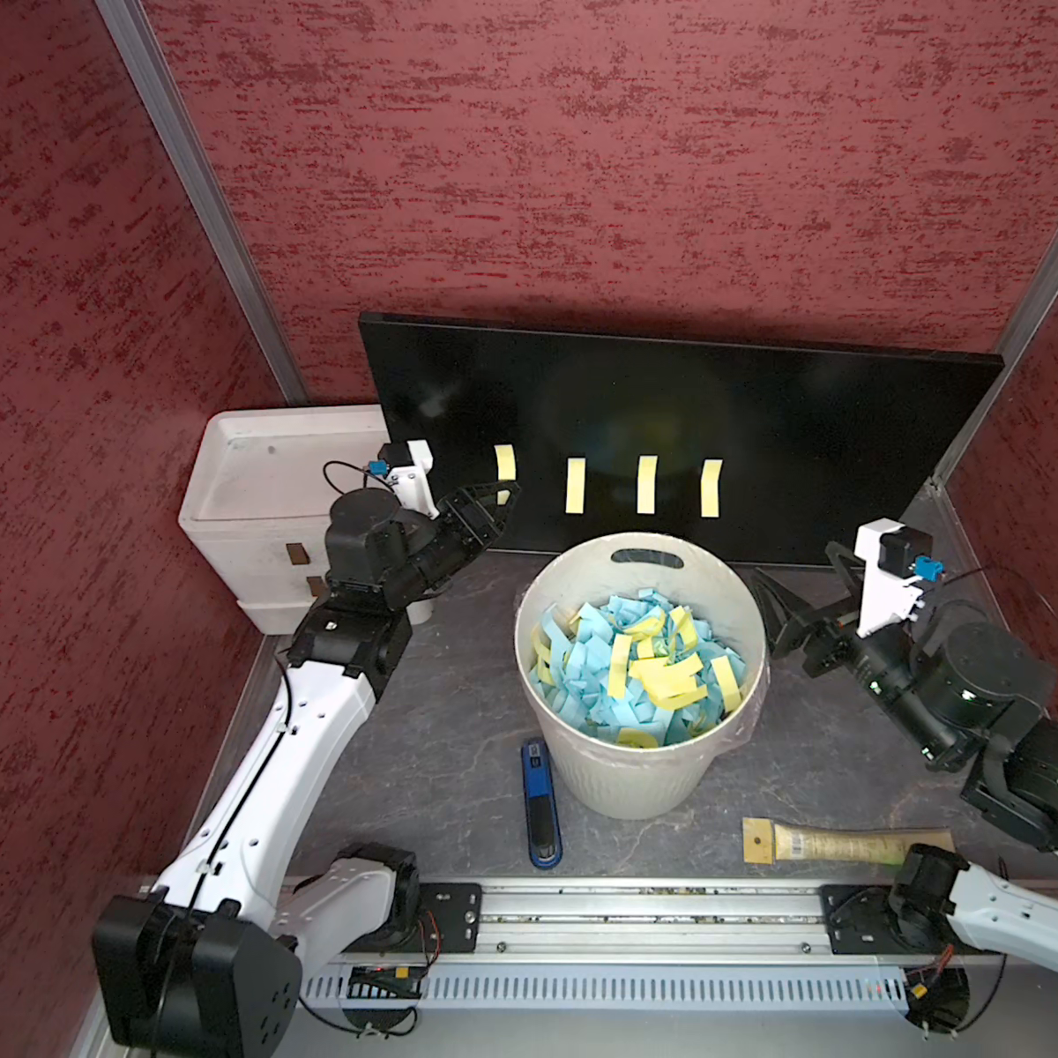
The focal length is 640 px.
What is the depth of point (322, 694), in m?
0.497
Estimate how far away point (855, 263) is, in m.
0.950
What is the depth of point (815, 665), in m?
0.539
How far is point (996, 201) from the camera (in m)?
0.884
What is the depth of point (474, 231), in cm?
91.0
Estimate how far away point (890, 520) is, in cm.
51.4
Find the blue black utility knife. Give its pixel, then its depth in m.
(538, 778), 0.830 m
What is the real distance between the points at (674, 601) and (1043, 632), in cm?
61.7
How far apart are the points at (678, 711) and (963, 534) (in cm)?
79.9
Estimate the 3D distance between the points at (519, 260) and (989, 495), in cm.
88.6
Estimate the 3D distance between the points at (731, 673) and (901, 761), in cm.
34.9
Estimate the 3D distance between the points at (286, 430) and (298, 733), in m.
0.583
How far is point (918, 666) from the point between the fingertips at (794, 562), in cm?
14.6
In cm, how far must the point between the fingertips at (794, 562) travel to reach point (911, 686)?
15.4
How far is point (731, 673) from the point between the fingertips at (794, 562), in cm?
17.8
